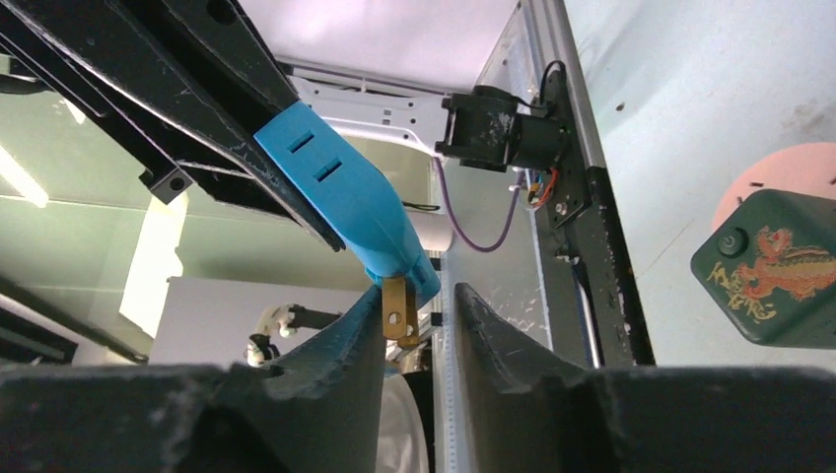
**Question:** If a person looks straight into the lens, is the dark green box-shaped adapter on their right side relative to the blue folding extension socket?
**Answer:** no

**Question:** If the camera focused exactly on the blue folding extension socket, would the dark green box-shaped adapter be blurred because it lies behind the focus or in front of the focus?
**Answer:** behind the focus

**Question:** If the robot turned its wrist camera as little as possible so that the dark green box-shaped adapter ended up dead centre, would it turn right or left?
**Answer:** right

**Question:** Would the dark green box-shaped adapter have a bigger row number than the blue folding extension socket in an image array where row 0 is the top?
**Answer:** yes

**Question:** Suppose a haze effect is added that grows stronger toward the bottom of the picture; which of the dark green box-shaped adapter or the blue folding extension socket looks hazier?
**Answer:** the dark green box-shaped adapter

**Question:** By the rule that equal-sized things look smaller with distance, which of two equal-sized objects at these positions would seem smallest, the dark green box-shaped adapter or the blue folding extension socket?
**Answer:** the dark green box-shaped adapter

